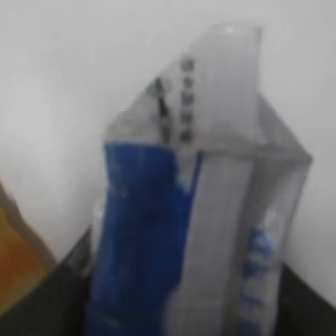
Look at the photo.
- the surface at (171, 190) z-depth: 0.070 m
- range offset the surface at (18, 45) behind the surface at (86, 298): 0.062 m
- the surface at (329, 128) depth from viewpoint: 0.159 m
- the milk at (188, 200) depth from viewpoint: 0.071 m
